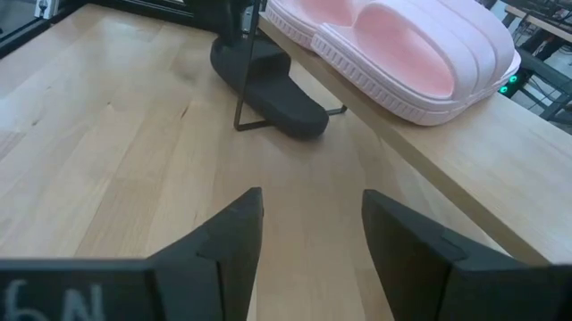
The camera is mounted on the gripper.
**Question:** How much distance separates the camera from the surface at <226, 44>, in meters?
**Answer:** It's roughly 0.415 m from the lens.

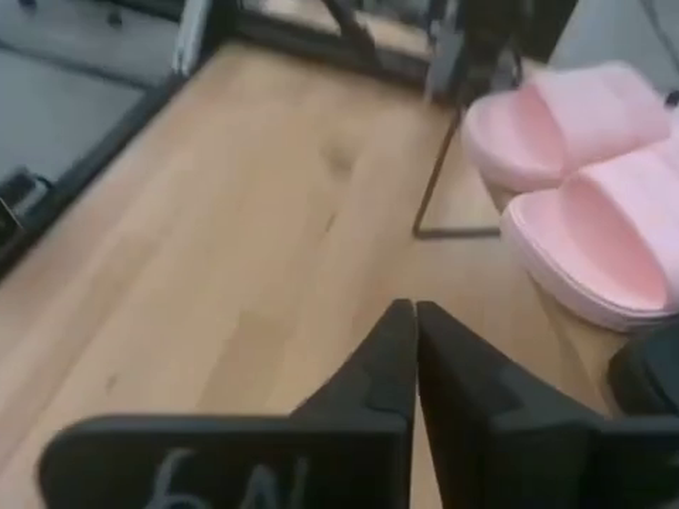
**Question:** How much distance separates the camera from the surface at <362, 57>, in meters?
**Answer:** It's roughly 0.624 m from the lens.

